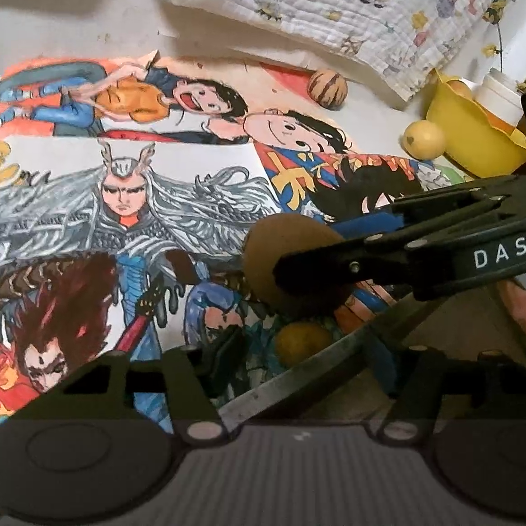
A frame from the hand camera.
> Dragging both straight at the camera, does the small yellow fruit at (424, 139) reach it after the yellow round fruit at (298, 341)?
yes
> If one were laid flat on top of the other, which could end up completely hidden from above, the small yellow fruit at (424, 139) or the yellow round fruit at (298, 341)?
the yellow round fruit
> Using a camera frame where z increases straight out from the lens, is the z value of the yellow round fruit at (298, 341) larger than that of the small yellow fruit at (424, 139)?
no
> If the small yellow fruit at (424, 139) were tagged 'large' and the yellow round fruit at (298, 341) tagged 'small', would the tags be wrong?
no
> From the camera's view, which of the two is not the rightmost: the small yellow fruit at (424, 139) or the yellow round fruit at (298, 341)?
the yellow round fruit
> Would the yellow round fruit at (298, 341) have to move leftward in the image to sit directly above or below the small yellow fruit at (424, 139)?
no
